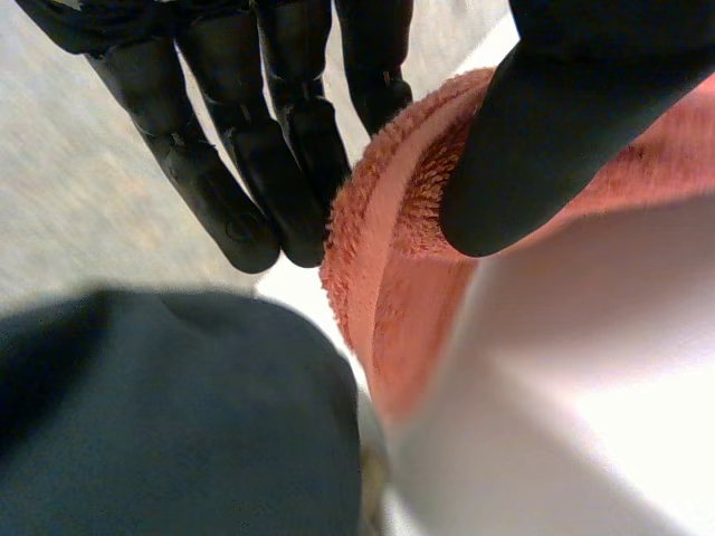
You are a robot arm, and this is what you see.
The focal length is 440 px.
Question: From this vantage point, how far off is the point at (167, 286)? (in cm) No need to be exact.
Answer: Depth: 55 centimetres.

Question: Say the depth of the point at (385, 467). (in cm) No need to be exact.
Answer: 23 centimetres from the camera.

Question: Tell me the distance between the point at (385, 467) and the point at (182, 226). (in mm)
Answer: Approximately 411 millimetres.

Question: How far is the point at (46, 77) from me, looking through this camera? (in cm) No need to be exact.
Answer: Approximately 43 centimetres.

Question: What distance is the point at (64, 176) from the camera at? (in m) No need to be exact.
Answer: Around 0.47 metres.

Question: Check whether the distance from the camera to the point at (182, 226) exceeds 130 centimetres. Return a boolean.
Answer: False

